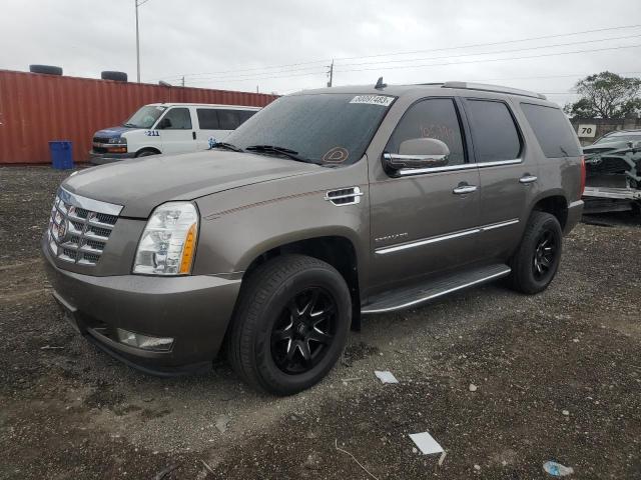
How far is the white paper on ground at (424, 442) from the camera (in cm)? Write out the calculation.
Opposite edges: (409, 435), (443, 450)
Physical span: about 19.8 cm
Span in the image = sqrt((443 - 409)^2 + (450 - 435)^2) = 37 px
Focal length: about 500 px
Depth = focal length * physical span / span in the image = 500 * 19.8 / 37 = 267.6 cm
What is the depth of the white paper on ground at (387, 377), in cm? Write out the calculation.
Opposite edges: (374, 371), (398, 382)
Physical span: about 16.8 cm
Span in the image = sqrt((398 - 374)^2 + (382 - 371)^2) = 26 px
Depth = focal length * physical span / span in the image = 500 * 16.8 / 26 = 323.1 cm
